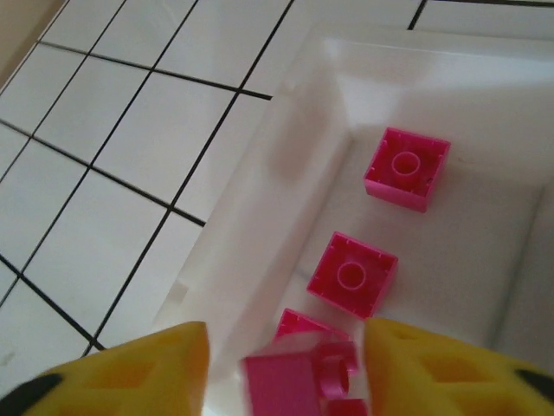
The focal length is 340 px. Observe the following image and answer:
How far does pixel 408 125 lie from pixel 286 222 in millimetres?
76

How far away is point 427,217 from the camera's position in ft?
0.573

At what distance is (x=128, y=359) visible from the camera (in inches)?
2.76

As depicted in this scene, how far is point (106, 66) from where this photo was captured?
325mm

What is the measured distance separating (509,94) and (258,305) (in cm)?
13.3

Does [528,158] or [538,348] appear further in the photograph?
[528,158]

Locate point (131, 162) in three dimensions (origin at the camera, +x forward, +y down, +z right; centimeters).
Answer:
(26.8, -3.9, -11.5)

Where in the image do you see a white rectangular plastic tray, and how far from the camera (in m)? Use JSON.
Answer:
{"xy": [286, 172], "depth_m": 0.150}

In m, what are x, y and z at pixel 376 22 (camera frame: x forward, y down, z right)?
(0.232, -0.129, 0.069)

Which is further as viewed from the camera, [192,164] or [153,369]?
[192,164]

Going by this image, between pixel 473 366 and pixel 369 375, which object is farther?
pixel 369 375

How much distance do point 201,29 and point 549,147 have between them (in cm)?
27.2

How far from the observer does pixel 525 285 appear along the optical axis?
0.145 metres

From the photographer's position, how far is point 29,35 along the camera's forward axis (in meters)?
0.446

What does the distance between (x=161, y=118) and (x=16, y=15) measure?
33.3 centimetres

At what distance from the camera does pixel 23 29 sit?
440 mm

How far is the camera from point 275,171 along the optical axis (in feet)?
0.468

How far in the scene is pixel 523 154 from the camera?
0.477 ft
